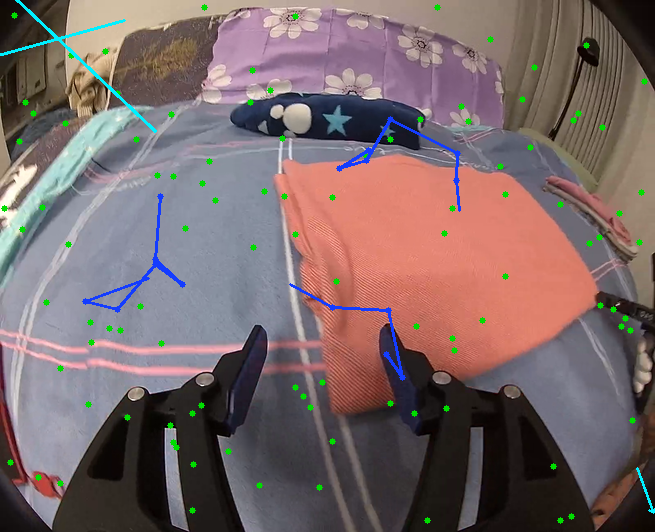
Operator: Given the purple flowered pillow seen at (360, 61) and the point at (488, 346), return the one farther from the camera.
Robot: The purple flowered pillow seen at (360, 61)
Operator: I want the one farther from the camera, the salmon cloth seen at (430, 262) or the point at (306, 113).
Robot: The point at (306, 113)
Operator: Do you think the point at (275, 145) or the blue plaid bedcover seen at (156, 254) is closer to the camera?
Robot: The blue plaid bedcover seen at (156, 254)
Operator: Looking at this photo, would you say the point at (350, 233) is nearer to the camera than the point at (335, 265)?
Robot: No
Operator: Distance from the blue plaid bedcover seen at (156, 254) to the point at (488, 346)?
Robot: Approx. 25.9 centimetres
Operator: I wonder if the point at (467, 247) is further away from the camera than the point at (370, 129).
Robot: No
